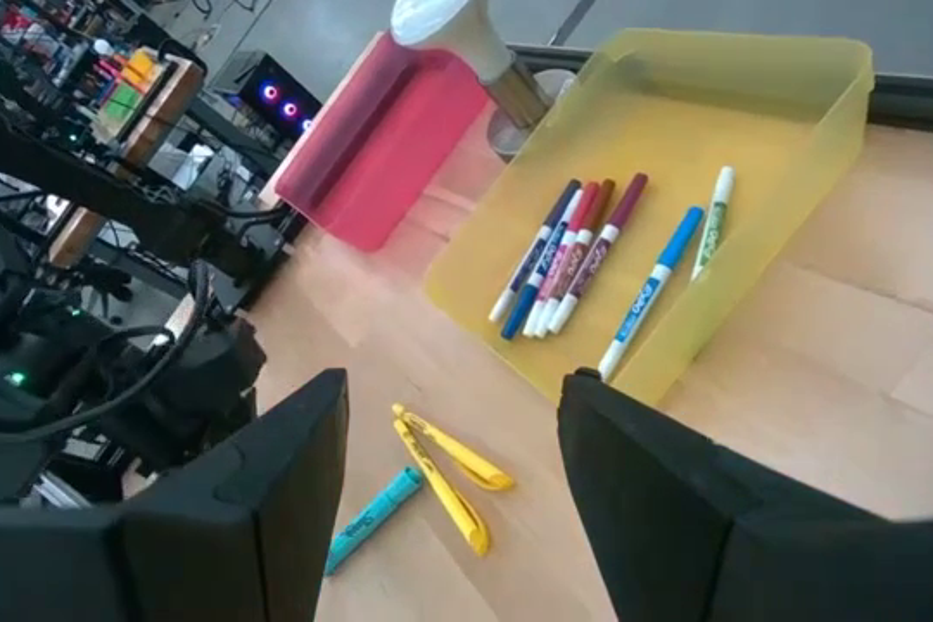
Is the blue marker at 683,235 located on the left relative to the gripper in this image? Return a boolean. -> false
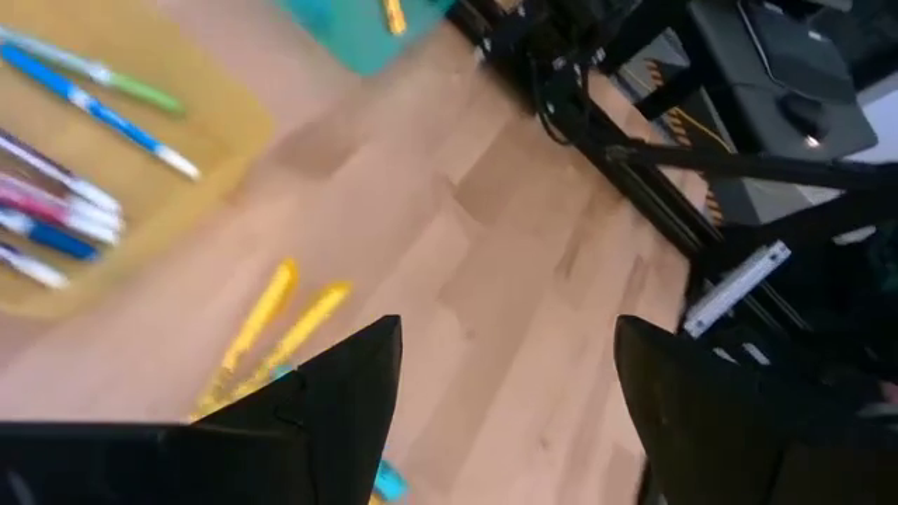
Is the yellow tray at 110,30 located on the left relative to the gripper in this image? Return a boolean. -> true
